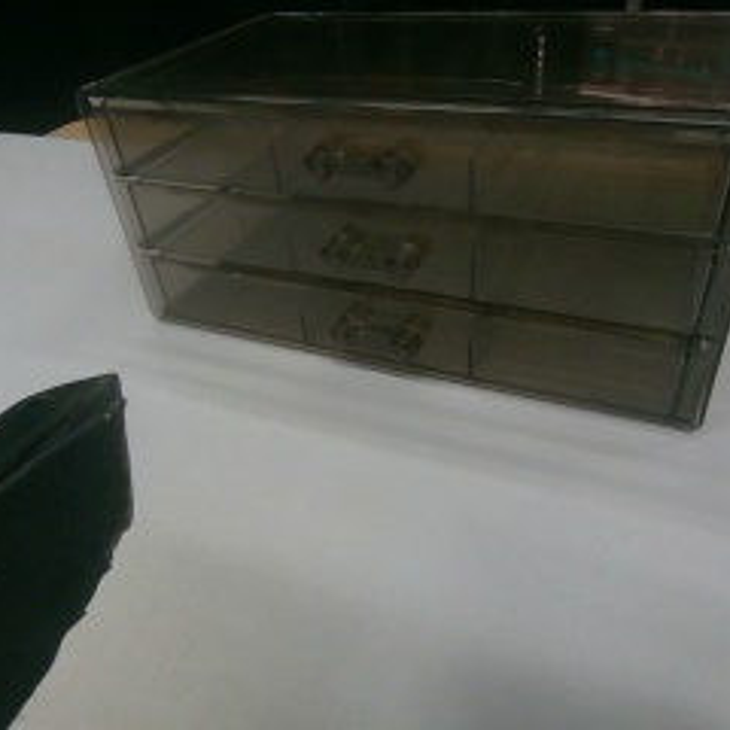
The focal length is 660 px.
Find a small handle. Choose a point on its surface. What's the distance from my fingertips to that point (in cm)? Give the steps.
Where the fingertips would meet: pixel (434, 403), depth ≈ 11.2 cm
Small handle: pixel (357, 250), depth ≈ 23.5 cm
Ahead = object depth − fingertip depth = 23.5 − 11.2 = 12.3 cm
Right of the fingertips ≈ -1.8 cm
Down from the fingertips ≈ -4.7 cm
Total distance = √(ahead² + right² + down²) = √(12.3² + (-1.8)² + (-4.7)²) = 13.3 cm
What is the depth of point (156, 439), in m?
0.246
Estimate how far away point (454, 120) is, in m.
0.194
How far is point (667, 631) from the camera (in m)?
0.172
